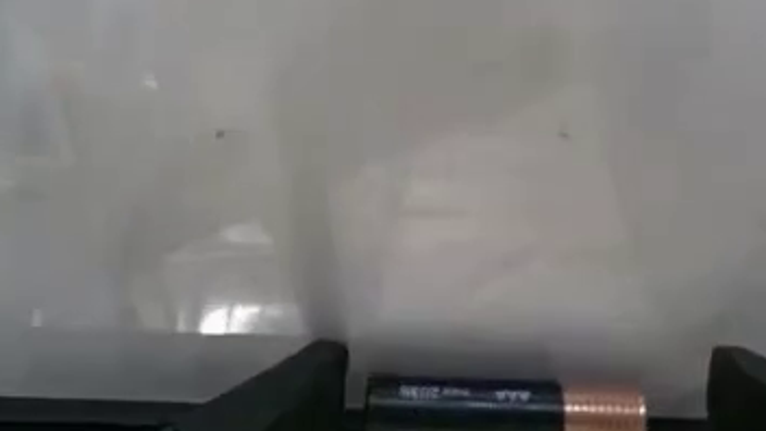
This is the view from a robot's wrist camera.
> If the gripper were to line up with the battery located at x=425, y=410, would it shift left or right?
left
